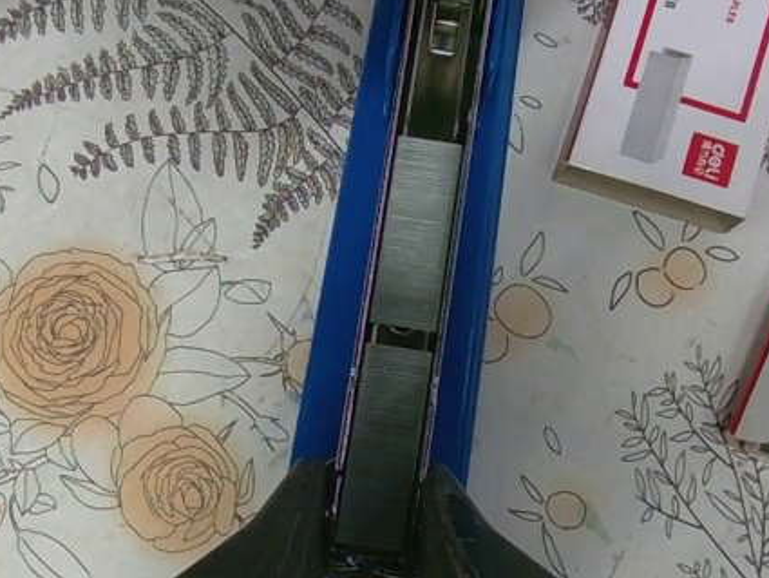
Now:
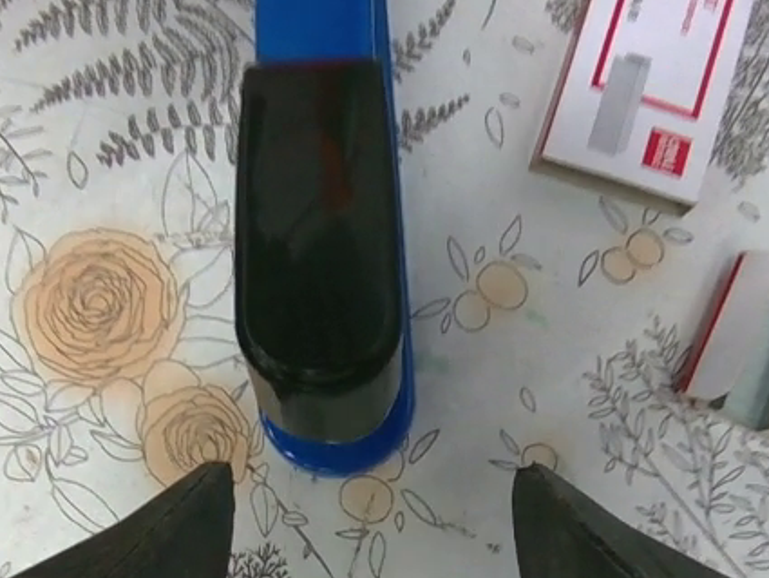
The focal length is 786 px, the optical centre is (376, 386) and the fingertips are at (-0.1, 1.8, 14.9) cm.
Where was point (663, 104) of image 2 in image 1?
[705, 104]
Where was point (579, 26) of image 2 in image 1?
[610, 17]
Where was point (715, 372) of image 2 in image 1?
out of view
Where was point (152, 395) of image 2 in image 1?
[130, 436]
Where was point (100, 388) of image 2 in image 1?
[71, 427]
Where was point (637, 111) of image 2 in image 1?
[677, 112]
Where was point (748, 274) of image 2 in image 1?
out of view
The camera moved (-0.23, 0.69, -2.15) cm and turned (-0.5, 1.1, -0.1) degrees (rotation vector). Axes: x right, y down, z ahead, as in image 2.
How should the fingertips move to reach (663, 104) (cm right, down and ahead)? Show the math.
Same point in image 1: (705, 104)
Lens distortion: small
Without the rotation = (705, 104) rotated by (0.5, -1.1, 0.1) degrees = (689, 99)
Disparity in x = 689 - 663 = 26 px
Pixels from centre = 689 - 376 = 313 px
Depth = (focal length · move right - pixels from centre · move ahead) / disparity = (786 · (-0.23) - 313 · (-2.15)) / 26 = (-180.78 - (-672.95)) / 26 = 492.17 / 26 = 18.9 cm
Right of the camera = (x - centre x) · depth / focal length = (663 - 376) · 18.9 / 786 = 6.9 cm
Down from the camera = (y - centre y) · depth / focal length = (104 - 386) · 18.9 / 786 = -6.8 cm
Offset = (right, down, depth) - fingertips = (6.9, -6.8, 18.9) - (-0.1, 1.8, 14.9) = (7.0, -8.6, 4.0) cm
Is that point where the fingertips would close? no
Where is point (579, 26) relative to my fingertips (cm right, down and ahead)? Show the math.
Same point in image 1: (610, 17)
Lens distortion: small
Without the rotation = (610, 17) rotated by (0.5, -1.1, 0.1) degrees = (595, 11)
Disparity in x = 595 - 579 = 16 px
Pixels from centre = 595 - 376 = 219 px
Depth = (focal length · move right - pixels from centre · move ahead) / disparity = (786 · (-0.23) - 219 · (-2.15)) / 16 = (-180.78 - (-470.85)) / 16 = 290.07 / 16 = 18.1 cm
Right of the camera = (x - centre x) · depth / focal length = (579 - 376) · 18.1 / 786 = 4.7 cm
Down from the camera = (y - centre y) · depth / focal length = (26 - 386) · 18.1 / 786 = -8.3 cm
Offset = (right, down, depth) - fingertips = (4.7, -8.3, 18.1) - (-0.1, 1.8, 14.9) = (4.8, -10.1, 3.2) cm
Is that point where the fingertips would close? no
